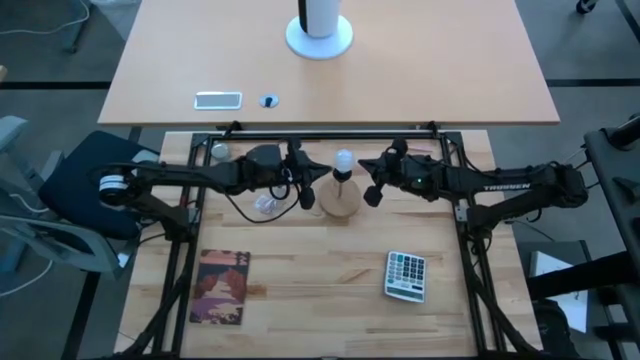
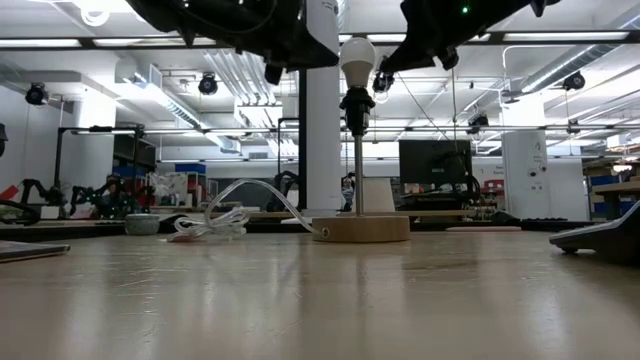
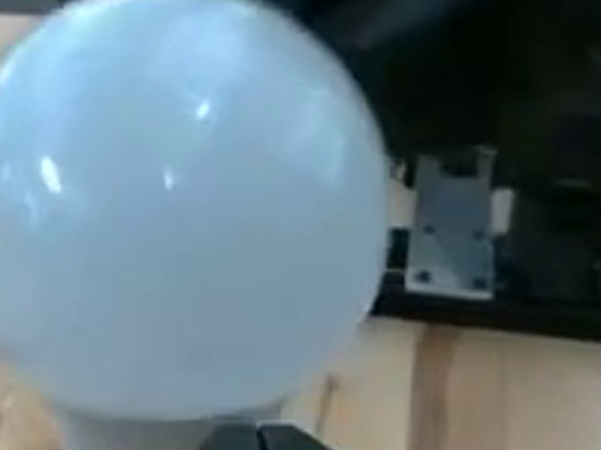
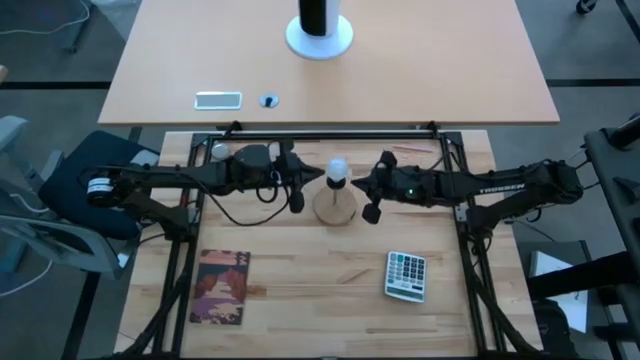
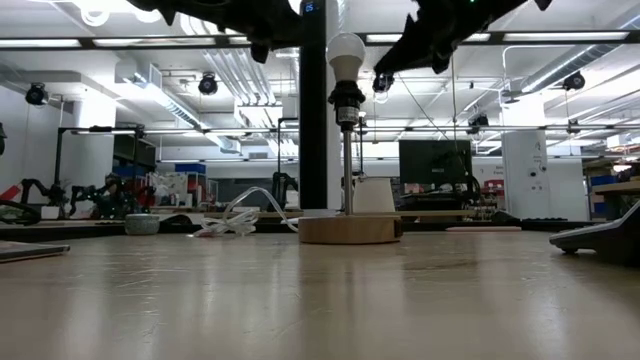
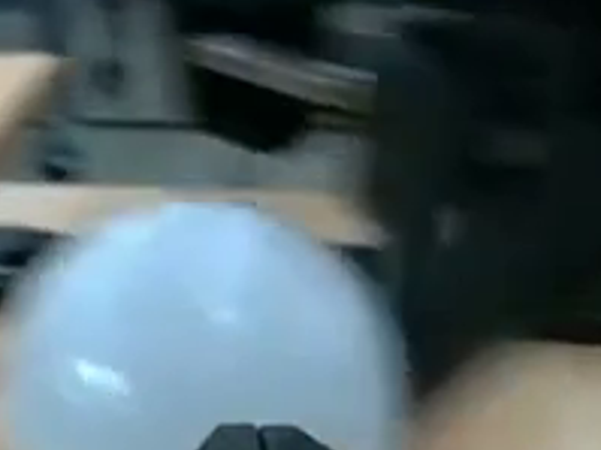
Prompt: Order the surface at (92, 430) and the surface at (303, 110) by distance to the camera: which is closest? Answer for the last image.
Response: The surface at (92, 430)

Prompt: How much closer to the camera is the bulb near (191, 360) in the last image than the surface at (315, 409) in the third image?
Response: 38.1 cm

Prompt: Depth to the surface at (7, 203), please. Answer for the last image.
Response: Around 76.2 cm

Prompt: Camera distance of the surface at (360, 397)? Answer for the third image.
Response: Around 52.0 cm

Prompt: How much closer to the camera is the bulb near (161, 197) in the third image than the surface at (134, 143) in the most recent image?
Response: 253.5 cm

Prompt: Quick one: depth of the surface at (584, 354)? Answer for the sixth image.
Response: Around 59.7 cm

